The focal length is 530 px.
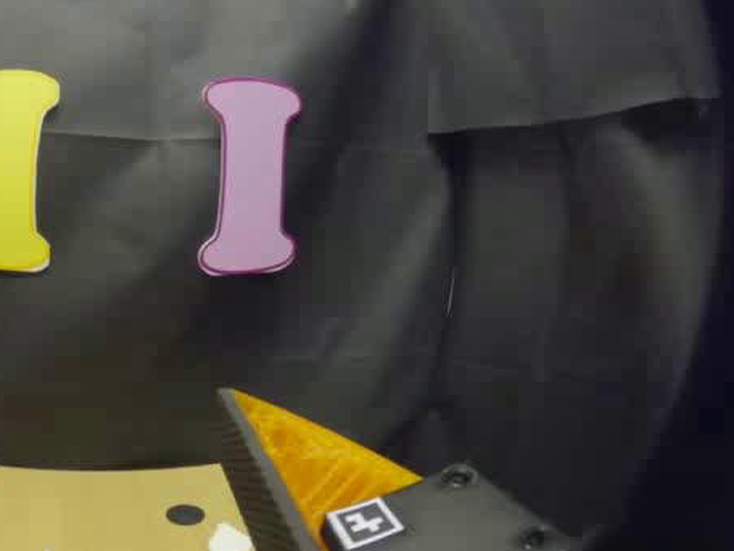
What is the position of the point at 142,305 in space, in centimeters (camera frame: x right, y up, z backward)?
(-33.8, -5.4, -75.6)

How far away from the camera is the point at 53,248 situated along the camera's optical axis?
2.204 feet

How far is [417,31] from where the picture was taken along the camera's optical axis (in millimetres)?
1013

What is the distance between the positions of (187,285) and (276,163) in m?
0.262

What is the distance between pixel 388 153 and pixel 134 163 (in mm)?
474

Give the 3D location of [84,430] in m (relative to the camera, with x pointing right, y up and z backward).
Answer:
(-0.436, -0.309, -0.761)

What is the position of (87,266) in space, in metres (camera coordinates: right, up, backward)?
(-0.406, 0.012, -0.699)

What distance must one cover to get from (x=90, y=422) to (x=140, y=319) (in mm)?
226

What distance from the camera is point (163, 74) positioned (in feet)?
2.367

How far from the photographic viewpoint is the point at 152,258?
0.746 m

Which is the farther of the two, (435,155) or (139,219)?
(435,155)

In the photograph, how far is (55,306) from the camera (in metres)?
0.684

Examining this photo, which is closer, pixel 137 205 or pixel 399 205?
pixel 137 205

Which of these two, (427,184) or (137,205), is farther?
(427,184)

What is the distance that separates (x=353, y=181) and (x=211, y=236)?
0.289 metres

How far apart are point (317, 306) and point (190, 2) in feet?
2.047

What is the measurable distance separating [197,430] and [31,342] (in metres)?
0.343

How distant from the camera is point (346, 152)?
3.053 ft

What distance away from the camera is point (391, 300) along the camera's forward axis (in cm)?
101.2

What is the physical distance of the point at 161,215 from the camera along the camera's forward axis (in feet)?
2.443

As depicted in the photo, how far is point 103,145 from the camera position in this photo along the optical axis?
68.5 cm
